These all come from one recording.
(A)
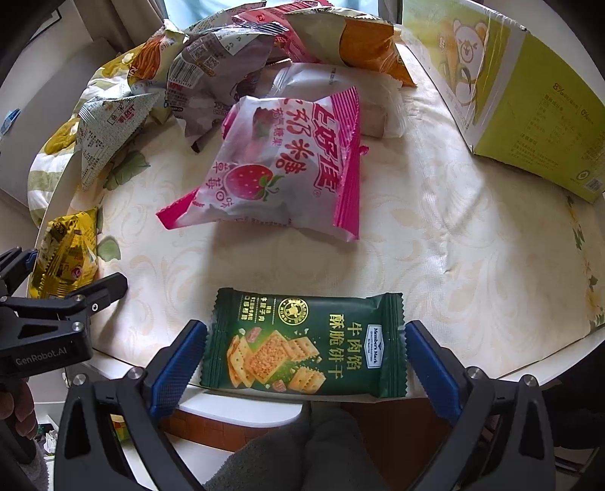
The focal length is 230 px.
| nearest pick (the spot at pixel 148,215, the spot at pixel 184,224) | the spot at pixel 184,224 |
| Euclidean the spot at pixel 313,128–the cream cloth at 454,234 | 0.10 m |
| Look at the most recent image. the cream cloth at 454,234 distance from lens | 0.12 m |
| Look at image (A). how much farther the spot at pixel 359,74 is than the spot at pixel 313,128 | 0.03 m |
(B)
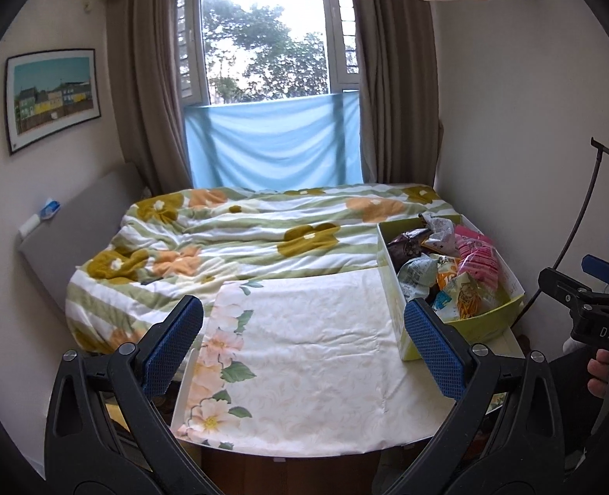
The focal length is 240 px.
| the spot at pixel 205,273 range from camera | 0.94 m |
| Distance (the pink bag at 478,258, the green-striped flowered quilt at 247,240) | 0.95 m |
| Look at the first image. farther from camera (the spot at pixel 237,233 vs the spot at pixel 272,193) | the spot at pixel 237,233 |
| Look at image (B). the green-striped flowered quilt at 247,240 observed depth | 1.10 m |
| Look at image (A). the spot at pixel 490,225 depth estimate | 0.12 m |
